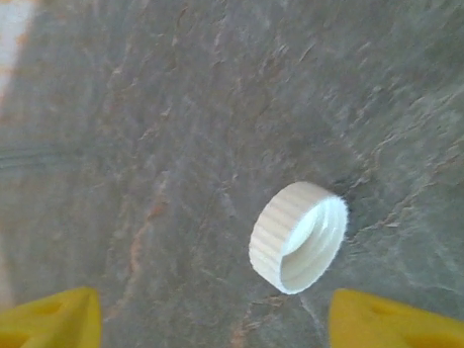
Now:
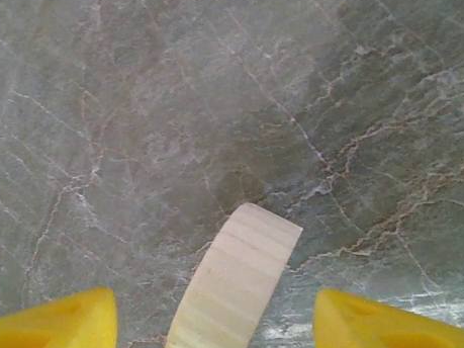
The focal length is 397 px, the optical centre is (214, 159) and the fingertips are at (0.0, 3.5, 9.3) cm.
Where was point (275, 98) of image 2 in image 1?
[332, 123]
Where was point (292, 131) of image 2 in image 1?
[342, 142]
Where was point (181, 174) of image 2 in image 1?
[281, 175]
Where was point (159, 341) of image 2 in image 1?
[268, 302]
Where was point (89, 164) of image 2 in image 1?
[231, 173]
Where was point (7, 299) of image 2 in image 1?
[179, 272]
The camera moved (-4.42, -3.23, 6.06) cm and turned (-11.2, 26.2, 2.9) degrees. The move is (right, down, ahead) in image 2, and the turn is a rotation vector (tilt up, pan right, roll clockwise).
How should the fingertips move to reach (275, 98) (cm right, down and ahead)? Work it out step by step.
Match in image 1: (332, 123)
Lens distortion: small
With the camera's turn undone = (332, 123) rotated by (11.2, -26.2, -2.9) degrees = (143, 42)
Shift in x = 143 - 275 = -132 px
Pixels from centre = 143 - 214 = -71 px
Depth = (focal length × move right - pixels from centre × move ahead) / shift = (397 × (-4.42) - (-71) × 6.06) / (-132) = (-1754.74 - (-430.26)) / (-132) = -1324.48 / (-132) = 10.0 cm
Right of the camera = (x - centre x) × depth / focal length = (275 - 214) × 10.0 / 397 = 1.5 cm
Down from the camera = (y - centre y) × depth / focal length = (98 - 159) × 10.0 / 397 = -1.5 cm
From the fingertips = (right, down, depth) - fingertips = (1.5, -1.5, 10.0) - (0.0, 3.5, 9.3) = (1.5, -5.0, 0.7) cm
Between the fingers? no
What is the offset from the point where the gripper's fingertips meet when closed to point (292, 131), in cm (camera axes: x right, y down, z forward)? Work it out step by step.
Match in image 1: (342, 142)
Lens distortion: small
With the camera's turn undone = (342, 142) rotated by (11.2, -26.2, -2.9) degrees = (153, 62)
Shift in x = 153 - 292 = -139 px
Pixels from centre = 153 - 214 = -61 px
Depth = (focal length × move right - pixels from centre × move ahead) / shift = (397 × (-4.42) - (-61) × 6.06) / (-139) = (-1754.74 - (-369.66)) / (-139) = -1385.08 / (-139) = 10.0 cm
Right of the camera = (x - centre x) × depth / focal length = (292 - 214) × 10.0 / 397 = 2.0 cm
Down from the camera = (y - centre y) × depth / focal length = (131 - 159) × 10.0 / 397 = -0.7 cm
From the fingertips = (right, down, depth) - fingertips = (2.0, -0.7, 10.0) - (0.0, 3.5, 9.3) = (2.0, -4.2, 0.7) cm
Between the fingers? no
